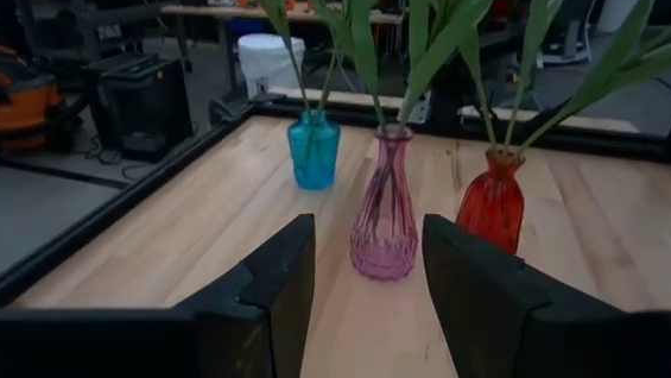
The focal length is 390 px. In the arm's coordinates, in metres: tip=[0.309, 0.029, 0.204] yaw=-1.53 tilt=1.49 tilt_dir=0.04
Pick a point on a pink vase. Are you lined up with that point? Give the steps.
Pink vase: at (385, 231)
Going straight down, the gripper lands: below the picture
Error right in the picture ≈ 0.039 m
Error up in the picture ≈ 0.217 m
Picture right, in the arm's axes = (cos(yaw), sin(yaw)) = (cos(-1.53), sin(-1.53)) = (0.041, -0.999)
Picture up, in the arm's axes = (-sin(yaw), cos(yaw)) = (0.999, 0.041)
Move = error right × picture right + error up × picture up = 0.039 × (0.041, -0.999) + 0.217 × (0.999, 0.041) = (0.218, -0.030) m
New position = tip + move = (0.309, 0.029) + (0.218, -0.030) = (0.527, -0.001) m
Distance to move = √(0.218² + (-0.030)²) = 0.220 m
Lined up (within 0.02 m)? 0.220 ≥ 0.02, so no
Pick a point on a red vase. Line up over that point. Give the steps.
Red vase: at (491, 215)
Going straight down, the gripper lands: below the picture
Error right in the picture ≈ 0.145 m
Error up in the picture ≈ 0.233 m
Picture right, in the arm's axes = (cos(yaw), sin(yaw)) = (cos(-1.53), sin(-1.53)) = (0.041, -0.999)
Picture up, in the arm's axes = (-sin(yaw), cos(yaw)) = (0.999, 0.041)
Move = error right × picture right + error up × picture up = 0.145 × (0.041, -0.999) + 0.233 × (0.999, 0.041) = (0.239, -0.135) m
New position = tip + move = (0.309, 0.029) + (0.239, -0.135) = (0.548, -0.106) m
Distance to move = √(0.239² + (-0.135)²) = 0.274 m
Lined up to begin with (within 0.02 m)? 0.274 ≥ 0.02, so no
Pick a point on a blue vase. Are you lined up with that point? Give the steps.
Blue vase: at (314, 132)
Going straight down, the gripper lands: below the picture
Error right in the picture ≈ -0.039 m
Error up in the picture ≈ 0.379 m
Picture right, in the arm's axes = (cos(yaw), sin(yaw)) = (cos(-1.53), sin(-1.53)) = (0.041, -0.999)
Picture up, in the arm's axes = (-sin(yaw), cos(yaw)) = (0.999, 0.041)
Move = error right × picture right + error up × picture up = -0.039 × (0.041, -0.999) + 0.379 × (0.999, 0.041) = (0.377, 0.055) m
New position = tip + move = (0.309, 0.029) + (0.377, 0.055) = (0.686, 0.084) m
Distance to move = √(0.377² + 0.055²) = 0.381 m
Lined up (within 0.02 m)? 0.381 ≥ 0.02, so no
